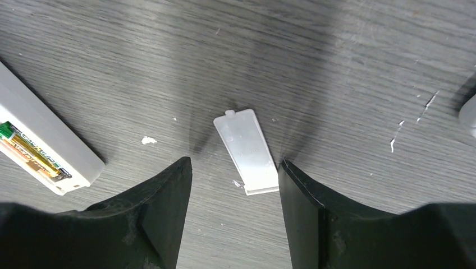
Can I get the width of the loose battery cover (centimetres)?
Probably around 2.5 cm.

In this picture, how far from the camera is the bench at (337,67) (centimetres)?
Somewhere near 11.1 cm.

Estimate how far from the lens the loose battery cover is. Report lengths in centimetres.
It's 14.8 cm away.

